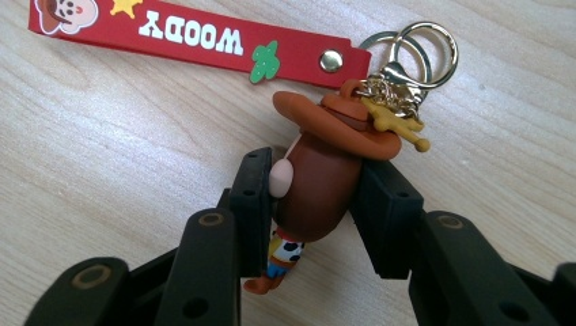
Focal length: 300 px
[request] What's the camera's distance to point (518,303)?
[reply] ~0.047 m
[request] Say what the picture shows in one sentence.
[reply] A black two-fingered gripper holds a Woody figure keychain with a red strap over a light wood-grain surface.
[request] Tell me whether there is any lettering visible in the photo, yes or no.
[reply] Yes, there is.
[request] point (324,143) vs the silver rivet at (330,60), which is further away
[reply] The silver rivet at (330,60)
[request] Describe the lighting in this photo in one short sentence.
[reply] The scene is evenly lit, with a soft pale glare on the tabletop.
